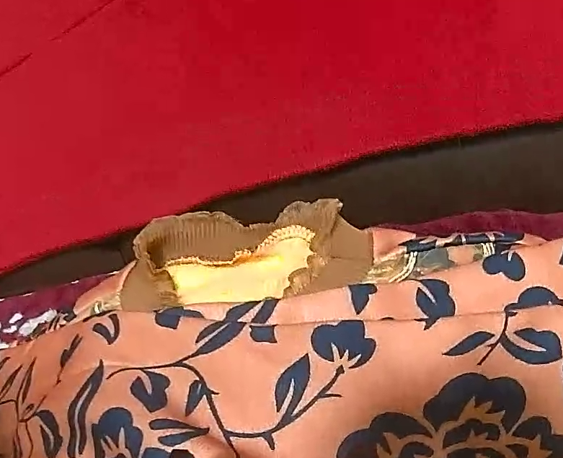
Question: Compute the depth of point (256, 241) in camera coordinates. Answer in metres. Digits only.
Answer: 0.274

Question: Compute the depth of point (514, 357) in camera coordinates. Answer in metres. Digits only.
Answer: 0.145

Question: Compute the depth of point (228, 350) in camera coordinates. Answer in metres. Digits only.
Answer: 0.185

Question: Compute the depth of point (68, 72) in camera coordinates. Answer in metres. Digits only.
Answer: 0.361

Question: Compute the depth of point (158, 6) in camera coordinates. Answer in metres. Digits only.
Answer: 0.331

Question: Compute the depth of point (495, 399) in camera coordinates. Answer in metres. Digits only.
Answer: 0.136

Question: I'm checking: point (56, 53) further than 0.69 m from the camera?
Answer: No.

